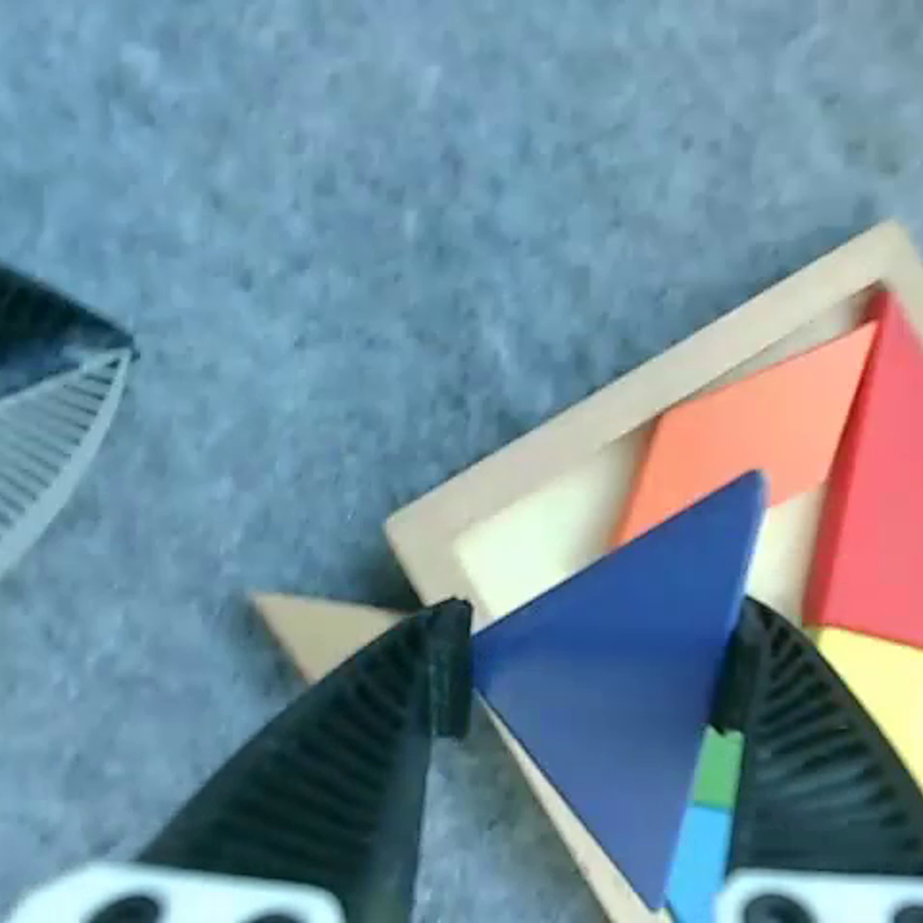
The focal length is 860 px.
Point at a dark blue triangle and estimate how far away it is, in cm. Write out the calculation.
Location: (627, 675)
Edge pixels: (480, 632), (718, 695)
Span in pixels = √((718 − 480)² + (695 − 632)²) = 246 px
Real span ≈ 3.2 cm
Depth = focal length × real span ÷ span in pixels = 860 × 3.2 ÷ 246 = 11.2 cm
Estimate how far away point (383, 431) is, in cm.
17.8
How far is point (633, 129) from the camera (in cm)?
18.6
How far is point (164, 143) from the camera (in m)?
0.18
